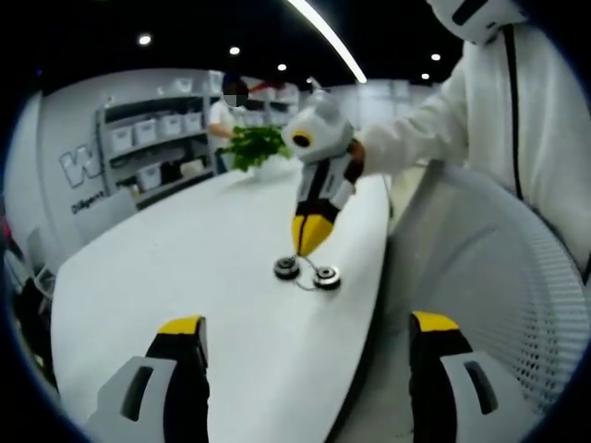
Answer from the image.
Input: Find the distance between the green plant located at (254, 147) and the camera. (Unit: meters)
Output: 0.847 meters.
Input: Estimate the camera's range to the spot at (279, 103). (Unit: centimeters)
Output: 374.4 centimeters.
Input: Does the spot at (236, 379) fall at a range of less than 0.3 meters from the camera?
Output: Yes.
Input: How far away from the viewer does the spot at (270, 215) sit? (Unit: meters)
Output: 0.554 meters.
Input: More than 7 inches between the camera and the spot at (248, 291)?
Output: Yes.
